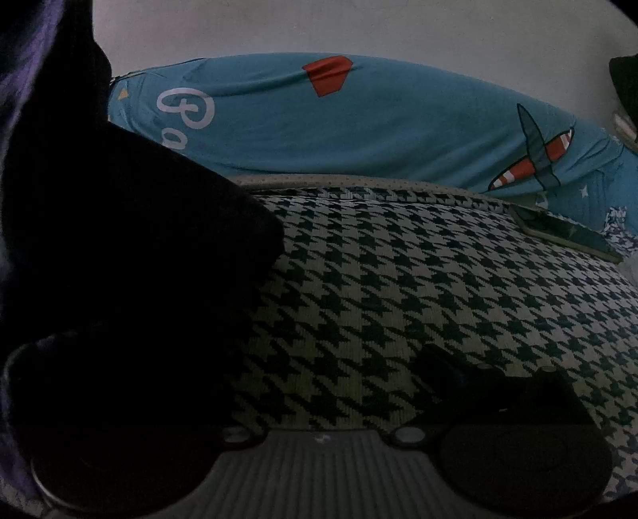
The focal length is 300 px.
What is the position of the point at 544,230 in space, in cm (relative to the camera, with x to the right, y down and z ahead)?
(24.2, -5.0, 25.3)

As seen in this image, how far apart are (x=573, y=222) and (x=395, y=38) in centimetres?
36.9

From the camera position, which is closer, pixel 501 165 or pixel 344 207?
pixel 344 207

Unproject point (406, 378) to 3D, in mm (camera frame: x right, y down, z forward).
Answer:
(41, 49, 134)

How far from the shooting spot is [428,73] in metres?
0.288

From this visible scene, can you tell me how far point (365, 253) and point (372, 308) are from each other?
0.182ft

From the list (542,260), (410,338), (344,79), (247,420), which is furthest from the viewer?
(344,79)

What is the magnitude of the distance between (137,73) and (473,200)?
1.580ft

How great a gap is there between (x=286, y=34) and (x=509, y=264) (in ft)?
1.326

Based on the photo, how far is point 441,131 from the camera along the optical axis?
1.001 ft

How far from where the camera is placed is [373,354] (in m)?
0.145

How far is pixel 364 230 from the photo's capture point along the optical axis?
9.46 inches

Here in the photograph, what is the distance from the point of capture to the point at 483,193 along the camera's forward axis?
327 millimetres

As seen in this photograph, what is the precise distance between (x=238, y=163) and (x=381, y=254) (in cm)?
20.6

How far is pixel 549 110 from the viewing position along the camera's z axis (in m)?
0.289

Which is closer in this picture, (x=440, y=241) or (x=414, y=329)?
(x=414, y=329)

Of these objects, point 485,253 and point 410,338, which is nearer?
point 410,338

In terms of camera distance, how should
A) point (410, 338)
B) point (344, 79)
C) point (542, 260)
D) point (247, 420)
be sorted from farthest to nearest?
point (344, 79), point (542, 260), point (410, 338), point (247, 420)

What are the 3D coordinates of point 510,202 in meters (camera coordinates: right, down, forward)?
(0.251, -0.097, 0.327)

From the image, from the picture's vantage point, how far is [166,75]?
0.933 ft

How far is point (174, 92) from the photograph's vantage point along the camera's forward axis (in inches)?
11.28

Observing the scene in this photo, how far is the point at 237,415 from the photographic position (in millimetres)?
116

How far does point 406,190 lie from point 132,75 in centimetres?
41.0
